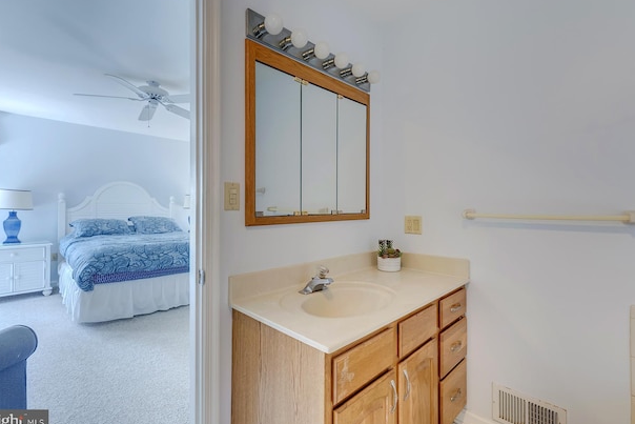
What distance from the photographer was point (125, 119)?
4077 millimetres

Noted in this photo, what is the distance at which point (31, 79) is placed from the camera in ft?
8.94

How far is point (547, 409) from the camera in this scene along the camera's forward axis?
4.53 feet

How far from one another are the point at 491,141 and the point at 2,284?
532 cm

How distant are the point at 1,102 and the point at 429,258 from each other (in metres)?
5.11

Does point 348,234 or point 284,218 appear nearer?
point 284,218

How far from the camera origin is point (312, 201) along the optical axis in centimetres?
149

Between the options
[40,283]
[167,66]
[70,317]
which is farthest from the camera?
[40,283]

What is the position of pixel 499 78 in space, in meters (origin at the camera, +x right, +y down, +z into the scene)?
(0.94, -0.69, 1.49)

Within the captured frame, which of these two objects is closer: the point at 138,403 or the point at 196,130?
the point at 196,130

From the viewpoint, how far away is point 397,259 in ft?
5.59

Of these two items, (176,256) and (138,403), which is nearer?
(138,403)

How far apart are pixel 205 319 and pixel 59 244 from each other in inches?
179

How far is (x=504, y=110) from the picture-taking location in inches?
58.1

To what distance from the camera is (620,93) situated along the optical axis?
1.21 meters

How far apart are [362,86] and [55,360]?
3.04m

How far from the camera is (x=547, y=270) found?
1.38m

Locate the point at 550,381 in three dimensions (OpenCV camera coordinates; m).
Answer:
(1.10, 0.80, 1.38)

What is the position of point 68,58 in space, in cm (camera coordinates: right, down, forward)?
(-208, -128, 232)

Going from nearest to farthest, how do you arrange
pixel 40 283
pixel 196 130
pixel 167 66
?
1. pixel 196 130
2. pixel 167 66
3. pixel 40 283

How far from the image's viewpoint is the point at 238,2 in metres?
1.15

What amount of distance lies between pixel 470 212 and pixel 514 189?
225mm

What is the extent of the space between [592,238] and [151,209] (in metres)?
5.60
